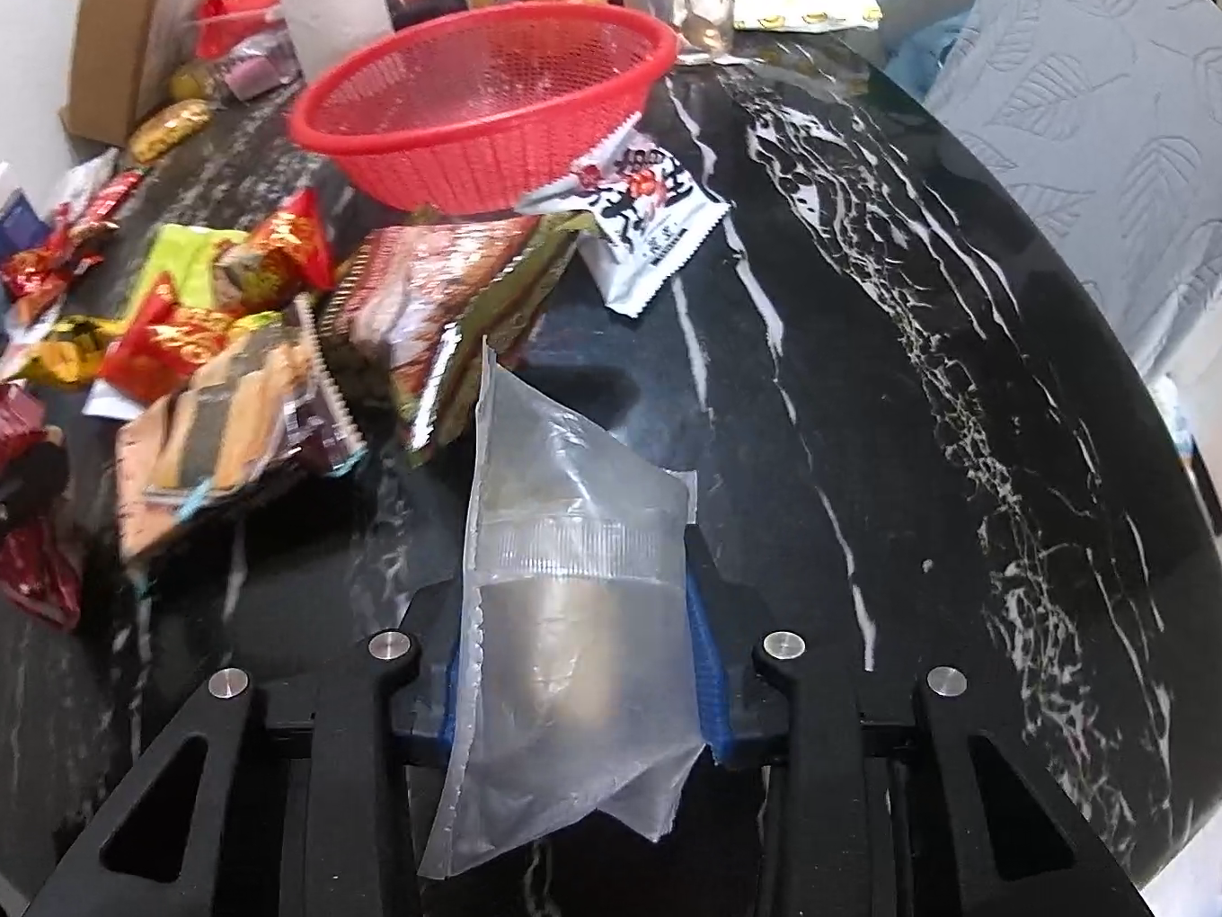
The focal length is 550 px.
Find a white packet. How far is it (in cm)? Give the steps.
Position in the image: (655, 213)
Opposite edges: (575, 169), (681, 267)
Size in the image = sqrt((681 - 575)^2 + (267 - 169)^2) = 144 px
Actual size ≈ 5.4 cm
Distance = focal length * actual size / size in the image = 550 * 5.4 / 144 = 20.6 cm
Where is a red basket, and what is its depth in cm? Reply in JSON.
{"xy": [441, 144], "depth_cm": 17.1}
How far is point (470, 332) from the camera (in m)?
0.13
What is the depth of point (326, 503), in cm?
15.5
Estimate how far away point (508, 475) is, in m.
0.10
